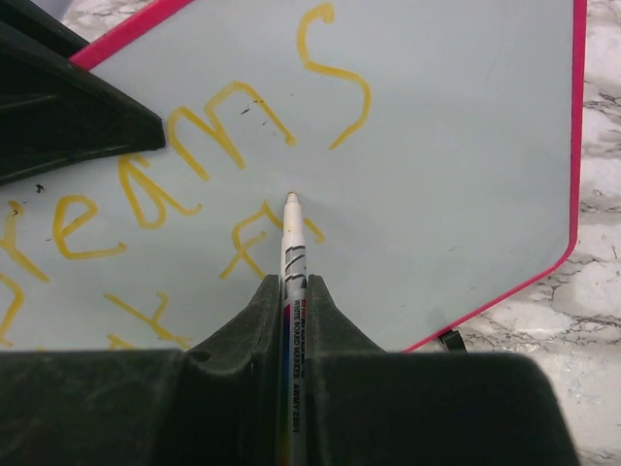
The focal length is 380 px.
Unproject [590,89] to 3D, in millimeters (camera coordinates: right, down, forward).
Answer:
(254, -133, 345)

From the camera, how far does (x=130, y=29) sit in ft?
0.41

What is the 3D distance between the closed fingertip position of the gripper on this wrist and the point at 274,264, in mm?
55

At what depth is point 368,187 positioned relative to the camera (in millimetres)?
191

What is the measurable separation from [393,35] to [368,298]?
0.498 ft

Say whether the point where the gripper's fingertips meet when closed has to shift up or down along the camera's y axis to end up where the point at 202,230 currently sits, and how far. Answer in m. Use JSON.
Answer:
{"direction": "up", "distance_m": 0.022}

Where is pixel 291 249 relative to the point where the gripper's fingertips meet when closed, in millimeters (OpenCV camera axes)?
(-2, -14, 2)

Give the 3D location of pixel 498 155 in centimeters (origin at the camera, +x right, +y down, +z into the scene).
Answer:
(10.0, -4.3, 20.5)

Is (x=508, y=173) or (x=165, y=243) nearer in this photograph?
(x=165, y=243)

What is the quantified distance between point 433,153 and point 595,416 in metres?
0.25

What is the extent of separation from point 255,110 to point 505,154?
13.8cm

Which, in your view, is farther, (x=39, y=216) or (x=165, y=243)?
(x=165, y=243)

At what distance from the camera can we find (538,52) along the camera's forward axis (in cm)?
17.4

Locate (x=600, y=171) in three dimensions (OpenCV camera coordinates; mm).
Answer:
(248, -55, 325)

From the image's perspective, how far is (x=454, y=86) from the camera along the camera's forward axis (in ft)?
0.56

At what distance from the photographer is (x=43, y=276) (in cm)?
16.7

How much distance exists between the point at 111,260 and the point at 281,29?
0.403 feet

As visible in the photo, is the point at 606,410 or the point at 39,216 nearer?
the point at 39,216

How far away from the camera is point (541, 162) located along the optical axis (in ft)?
0.71

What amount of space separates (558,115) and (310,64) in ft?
0.47

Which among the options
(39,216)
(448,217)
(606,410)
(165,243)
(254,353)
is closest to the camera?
(254,353)

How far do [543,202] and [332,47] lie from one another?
6.90 inches

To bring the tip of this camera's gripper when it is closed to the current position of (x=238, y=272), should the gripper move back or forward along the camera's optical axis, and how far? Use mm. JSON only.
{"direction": "forward", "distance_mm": 49}

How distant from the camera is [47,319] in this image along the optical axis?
18.1cm

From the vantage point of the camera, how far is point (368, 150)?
178mm

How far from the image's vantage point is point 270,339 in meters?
0.09

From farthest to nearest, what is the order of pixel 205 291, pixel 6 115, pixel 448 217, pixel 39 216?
pixel 448 217, pixel 205 291, pixel 39 216, pixel 6 115
